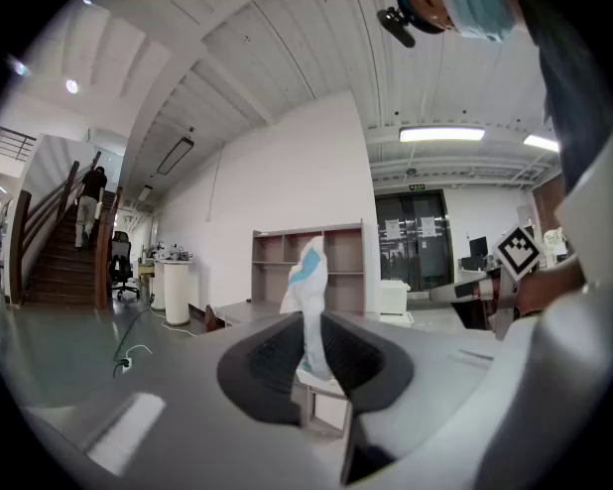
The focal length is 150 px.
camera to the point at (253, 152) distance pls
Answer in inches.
It's roughly 62.0 inches from the lens.
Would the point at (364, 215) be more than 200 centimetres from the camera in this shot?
No.
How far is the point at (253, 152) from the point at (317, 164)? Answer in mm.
approx 943 millimetres
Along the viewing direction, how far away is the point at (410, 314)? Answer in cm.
Around 112.6 centimetres.
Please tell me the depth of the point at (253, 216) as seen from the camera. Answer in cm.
140.9 centimetres, roughly.
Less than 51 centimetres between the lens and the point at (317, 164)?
No.
